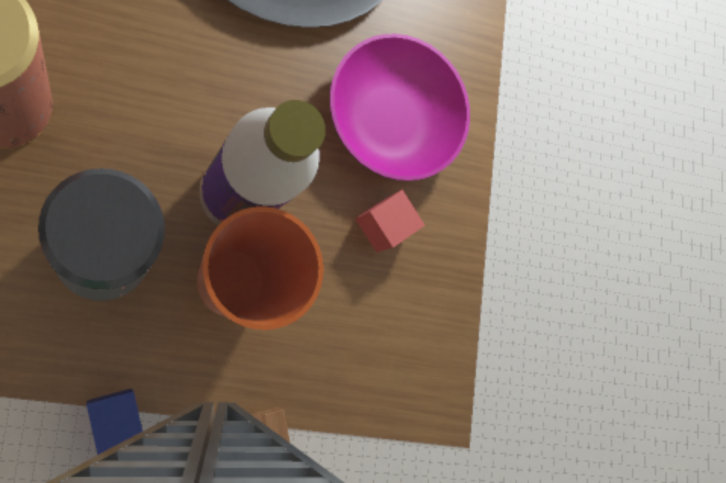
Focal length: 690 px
Operator: How far is the point at (x=40, y=82) in front of your fingers, counting only the direction they point?
a. 0.276 metres
b. 0.129 metres
c. 0.061 metres
Robot: a.
Operator: Report the horizontal and vertical correction that brings the gripper in line with the bowl @ (x=400, y=106).
a. 0.113 metres to the right; 0.072 metres up
b. 0.113 metres to the left; 0.072 metres up
c. 0.113 metres to the right; 0.072 metres down
d. 0.113 metres to the left; 0.072 metres down
Robot: a.
Operator: Euclidean distance, fingertips → the block @ (x=390, y=221)?
a. 0.259 metres
b. 0.368 metres
c. 0.521 metres
Robot: b.
